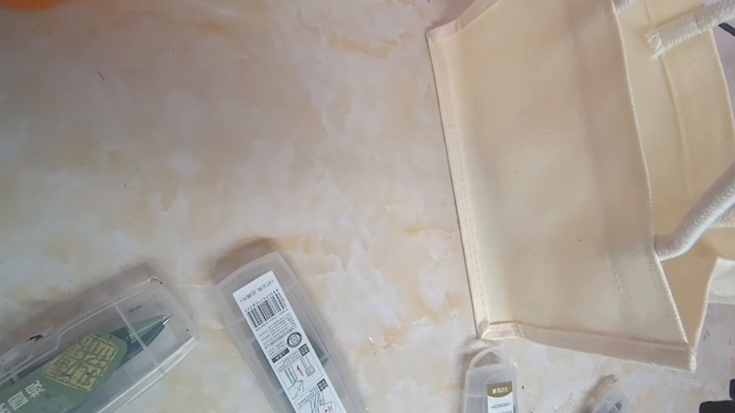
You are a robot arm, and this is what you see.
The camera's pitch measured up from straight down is 27°.
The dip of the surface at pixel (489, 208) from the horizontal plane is 88°.
